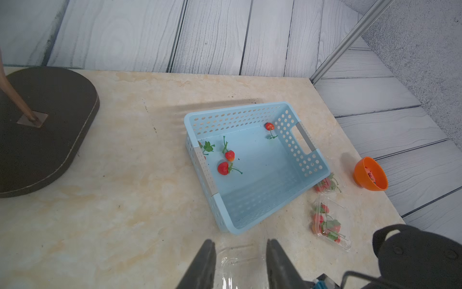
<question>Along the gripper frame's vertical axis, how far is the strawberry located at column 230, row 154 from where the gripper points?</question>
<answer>down: 3 inches</answer>
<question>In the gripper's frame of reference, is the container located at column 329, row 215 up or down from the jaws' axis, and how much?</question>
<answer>down: 10 inches</answer>
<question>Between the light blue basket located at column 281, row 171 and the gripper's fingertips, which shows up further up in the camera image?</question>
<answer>the light blue basket located at column 281, row 171</answer>
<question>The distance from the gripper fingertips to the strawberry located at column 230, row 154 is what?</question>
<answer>about 10 inches</answer>
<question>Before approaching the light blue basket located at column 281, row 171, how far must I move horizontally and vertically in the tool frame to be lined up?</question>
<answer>right: 5 inches, down: 6 inches</answer>
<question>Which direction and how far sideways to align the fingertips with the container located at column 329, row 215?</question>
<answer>right: 10 inches</answer>
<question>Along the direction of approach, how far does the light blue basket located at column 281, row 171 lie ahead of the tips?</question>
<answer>about 11 inches</answer>
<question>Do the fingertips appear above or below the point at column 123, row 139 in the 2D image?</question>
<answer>below</answer>
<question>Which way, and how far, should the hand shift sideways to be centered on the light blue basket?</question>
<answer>right: 5 inches</answer>
